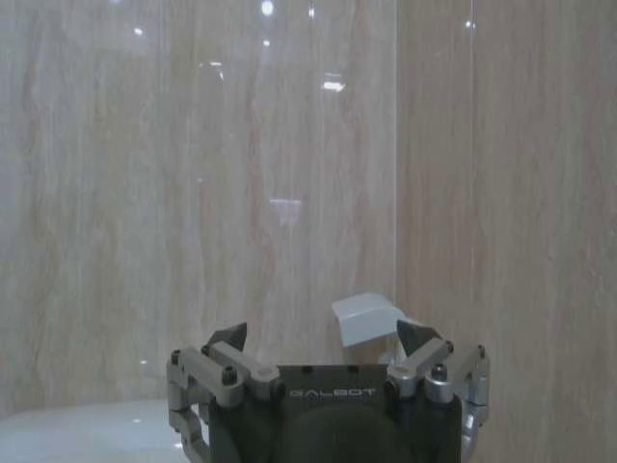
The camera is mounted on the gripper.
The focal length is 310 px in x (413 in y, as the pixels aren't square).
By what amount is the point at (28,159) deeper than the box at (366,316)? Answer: 5.4 inches.
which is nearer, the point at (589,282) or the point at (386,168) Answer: The point at (589,282).
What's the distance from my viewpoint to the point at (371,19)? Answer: 25.0 inches.
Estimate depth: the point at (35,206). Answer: 21.6 inches.
